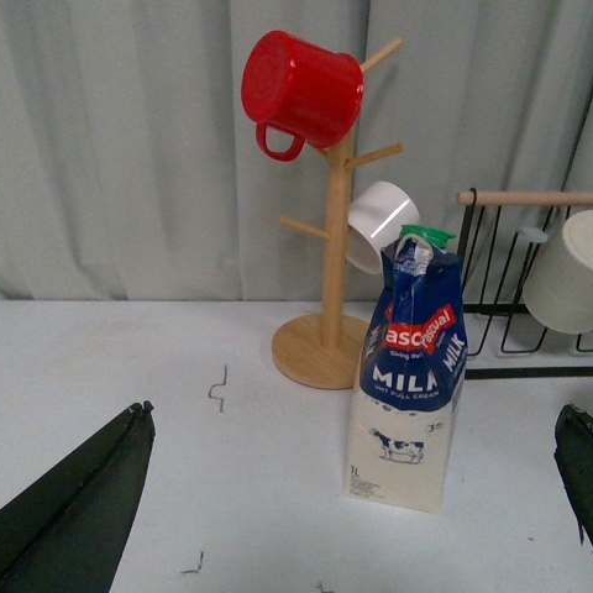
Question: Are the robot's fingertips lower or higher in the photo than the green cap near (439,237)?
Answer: lower

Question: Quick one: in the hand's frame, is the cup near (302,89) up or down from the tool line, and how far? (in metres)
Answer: 0.027 up

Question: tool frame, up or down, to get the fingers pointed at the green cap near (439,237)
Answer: down

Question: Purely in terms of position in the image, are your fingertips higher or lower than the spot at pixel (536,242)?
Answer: lower

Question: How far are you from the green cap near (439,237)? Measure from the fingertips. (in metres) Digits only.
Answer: 0.223

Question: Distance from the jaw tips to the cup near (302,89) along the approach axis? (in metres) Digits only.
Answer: 0.302

